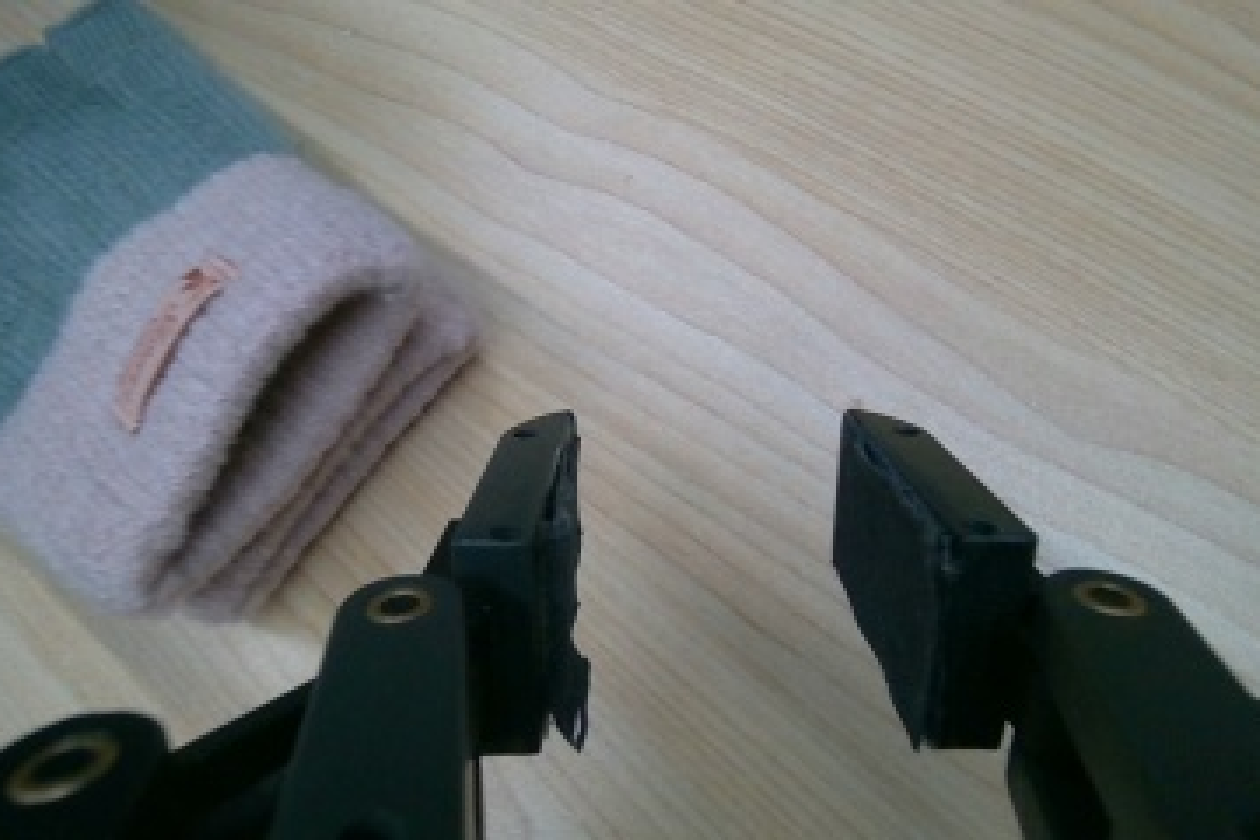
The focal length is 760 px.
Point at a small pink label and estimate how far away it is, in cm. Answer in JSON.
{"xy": [201, 285], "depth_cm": 12.7}
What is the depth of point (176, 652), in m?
0.15
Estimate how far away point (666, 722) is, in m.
0.14
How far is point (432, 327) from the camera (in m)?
0.15
